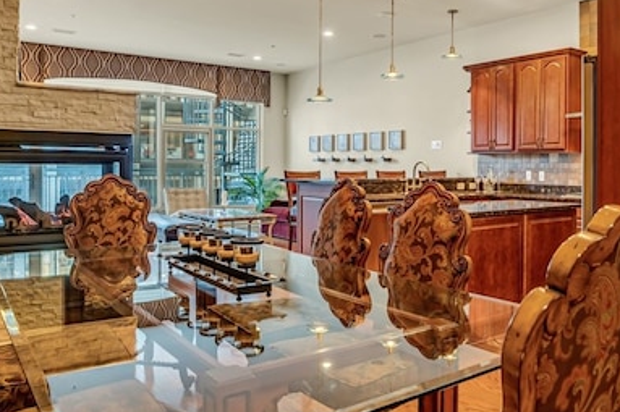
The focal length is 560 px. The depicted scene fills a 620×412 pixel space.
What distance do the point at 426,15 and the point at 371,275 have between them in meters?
4.92

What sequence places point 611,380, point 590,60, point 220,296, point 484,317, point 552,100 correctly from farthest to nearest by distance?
point 552,100 > point 590,60 > point 220,296 > point 484,317 > point 611,380

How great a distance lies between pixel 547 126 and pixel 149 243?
4.21 m

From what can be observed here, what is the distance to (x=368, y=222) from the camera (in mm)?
2832

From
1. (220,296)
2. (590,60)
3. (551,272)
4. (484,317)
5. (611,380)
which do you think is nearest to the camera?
(551,272)

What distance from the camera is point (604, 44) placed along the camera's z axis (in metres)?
2.51

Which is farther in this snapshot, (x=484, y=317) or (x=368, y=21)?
(x=368, y=21)

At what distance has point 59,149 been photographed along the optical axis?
419cm

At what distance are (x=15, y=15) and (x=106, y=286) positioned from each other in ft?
7.53

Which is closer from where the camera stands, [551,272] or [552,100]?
[551,272]

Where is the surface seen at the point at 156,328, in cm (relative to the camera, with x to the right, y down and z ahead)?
(-48, 38, 191)

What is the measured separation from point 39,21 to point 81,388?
7269mm

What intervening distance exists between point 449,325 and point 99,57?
8974 mm

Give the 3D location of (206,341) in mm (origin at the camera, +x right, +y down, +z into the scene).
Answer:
(-289, 386, 1720)

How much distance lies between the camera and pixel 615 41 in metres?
2.45

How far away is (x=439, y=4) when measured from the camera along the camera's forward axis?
6.10 metres

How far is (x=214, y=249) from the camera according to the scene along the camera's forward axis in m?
2.75

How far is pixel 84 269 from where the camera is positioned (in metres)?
3.08

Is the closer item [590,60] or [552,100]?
[590,60]

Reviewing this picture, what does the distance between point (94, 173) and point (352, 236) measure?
2.43 m

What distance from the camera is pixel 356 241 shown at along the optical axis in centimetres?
287

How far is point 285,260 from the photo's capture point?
312cm

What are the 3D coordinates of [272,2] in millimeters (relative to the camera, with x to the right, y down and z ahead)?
(-409, -2292, 6258)
